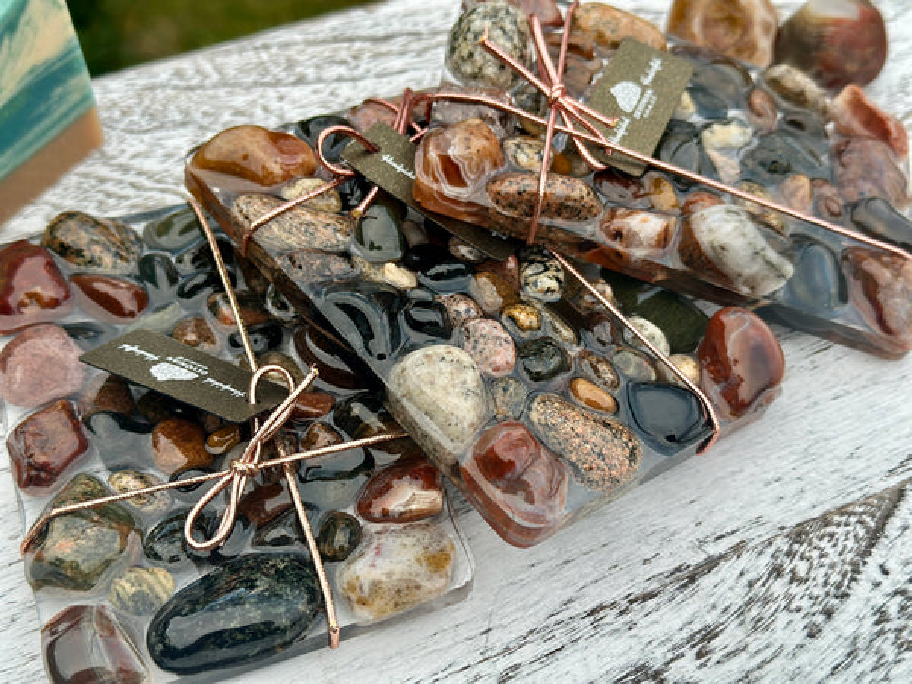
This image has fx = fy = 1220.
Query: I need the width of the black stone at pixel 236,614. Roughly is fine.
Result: 20 millimetres.
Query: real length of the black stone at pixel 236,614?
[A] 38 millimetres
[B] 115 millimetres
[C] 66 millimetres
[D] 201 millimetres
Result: [A] 38 millimetres
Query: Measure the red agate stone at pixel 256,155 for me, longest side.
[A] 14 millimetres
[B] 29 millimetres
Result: [B] 29 millimetres
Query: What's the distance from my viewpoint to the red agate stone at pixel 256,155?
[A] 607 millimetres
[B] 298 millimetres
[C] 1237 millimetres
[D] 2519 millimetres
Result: [B] 298 millimetres
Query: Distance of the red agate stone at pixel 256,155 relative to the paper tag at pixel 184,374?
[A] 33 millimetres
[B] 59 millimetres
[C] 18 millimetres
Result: [B] 59 millimetres
